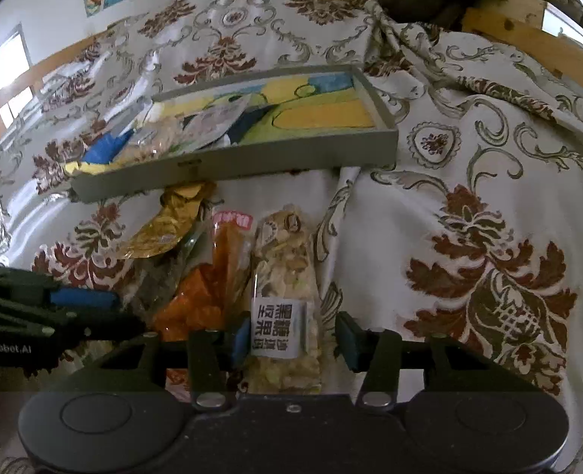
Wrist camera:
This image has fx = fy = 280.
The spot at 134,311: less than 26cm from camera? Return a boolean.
true
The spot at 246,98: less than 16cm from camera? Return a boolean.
false
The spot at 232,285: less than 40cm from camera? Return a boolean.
true
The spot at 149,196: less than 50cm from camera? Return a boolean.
true
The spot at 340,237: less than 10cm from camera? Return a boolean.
false
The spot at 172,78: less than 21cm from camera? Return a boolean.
false
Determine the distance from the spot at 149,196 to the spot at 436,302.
approx. 27.2cm
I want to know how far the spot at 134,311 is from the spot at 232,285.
approx. 7.4cm
